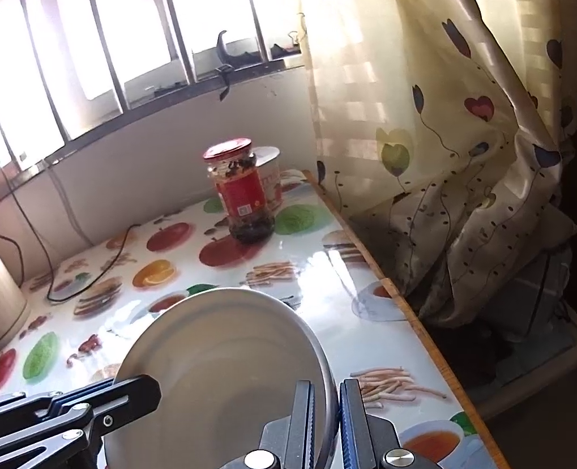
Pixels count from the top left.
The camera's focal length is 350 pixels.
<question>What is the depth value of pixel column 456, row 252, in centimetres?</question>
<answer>48 centimetres</answer>
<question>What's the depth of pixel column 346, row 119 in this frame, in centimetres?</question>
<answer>53 centimetres</answer>
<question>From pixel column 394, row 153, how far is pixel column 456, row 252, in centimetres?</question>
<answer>18 centimetres</answer>
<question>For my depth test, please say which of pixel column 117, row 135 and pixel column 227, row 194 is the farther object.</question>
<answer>pixel column 117, row 135</answer>
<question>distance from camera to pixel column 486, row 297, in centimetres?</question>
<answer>48 centimetres</answer>
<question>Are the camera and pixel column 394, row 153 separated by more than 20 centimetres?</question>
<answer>yes</answer>
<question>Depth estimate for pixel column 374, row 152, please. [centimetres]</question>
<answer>51 centimetres</answer>
